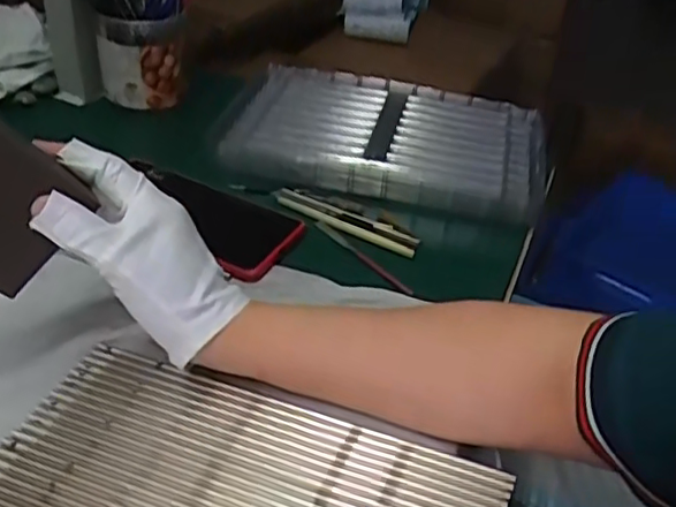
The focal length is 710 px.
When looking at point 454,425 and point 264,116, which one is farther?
point 264,116

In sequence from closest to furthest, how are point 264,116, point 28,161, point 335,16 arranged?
1. point 28,161
2. point 264,116
3. point 335,16

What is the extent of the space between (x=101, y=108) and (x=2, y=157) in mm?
308

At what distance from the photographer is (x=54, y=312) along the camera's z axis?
1.535 feet

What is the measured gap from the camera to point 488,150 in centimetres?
61.2

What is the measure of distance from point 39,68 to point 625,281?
3.409 feet

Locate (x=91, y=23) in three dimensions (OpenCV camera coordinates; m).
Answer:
(-0.207, -0.193, 0.613)

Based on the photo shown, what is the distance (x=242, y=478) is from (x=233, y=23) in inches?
27.67

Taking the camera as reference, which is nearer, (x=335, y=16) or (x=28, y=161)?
(x=28, y=161)

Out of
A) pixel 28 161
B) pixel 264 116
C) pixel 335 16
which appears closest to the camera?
pixel 28 161

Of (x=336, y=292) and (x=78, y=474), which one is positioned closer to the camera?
(x=78, y=474)

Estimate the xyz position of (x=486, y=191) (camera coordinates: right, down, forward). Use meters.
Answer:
(0.122, -0.051, 0.582)

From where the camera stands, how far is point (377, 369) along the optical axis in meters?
0.383

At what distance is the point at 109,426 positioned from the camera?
0.393m

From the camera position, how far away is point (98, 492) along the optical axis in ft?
1.180

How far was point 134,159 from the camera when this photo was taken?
23.16 inches

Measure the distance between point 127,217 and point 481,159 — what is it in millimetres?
326

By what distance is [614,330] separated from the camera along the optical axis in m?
0.350

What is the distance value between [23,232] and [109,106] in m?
0.302

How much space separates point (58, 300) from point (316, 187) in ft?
0.722

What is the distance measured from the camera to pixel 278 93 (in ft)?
2.101

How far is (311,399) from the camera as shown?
16.19 inches

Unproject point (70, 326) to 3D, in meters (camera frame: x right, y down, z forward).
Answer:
(-0.166, 0.046, 0.456)
